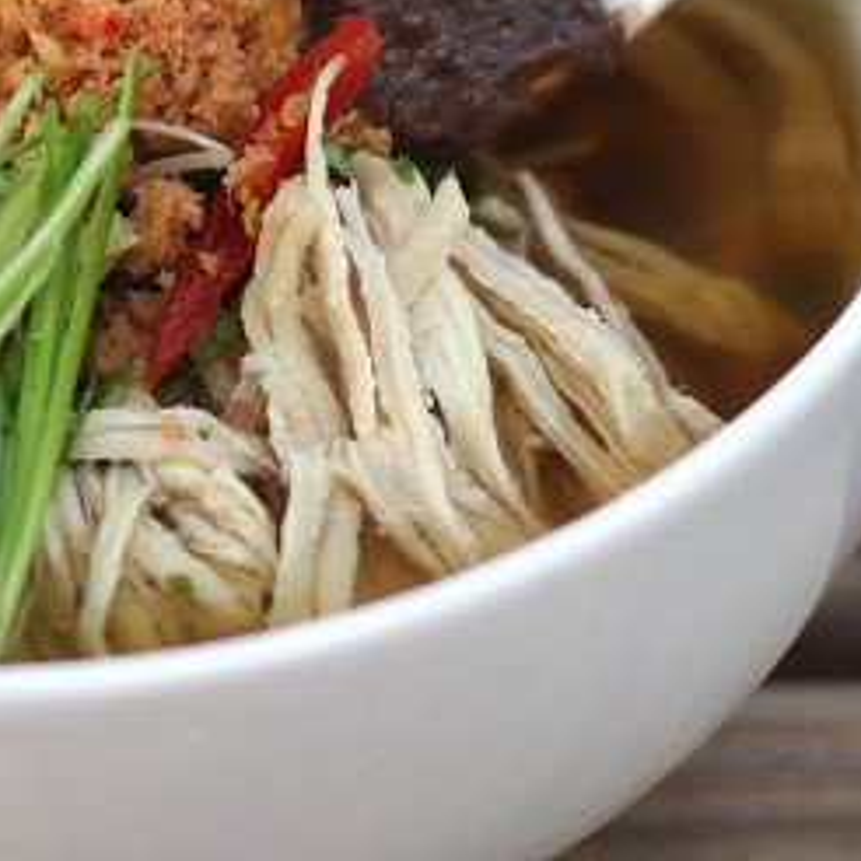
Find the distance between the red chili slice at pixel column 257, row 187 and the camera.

366 mm

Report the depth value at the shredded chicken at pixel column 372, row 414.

354 mm

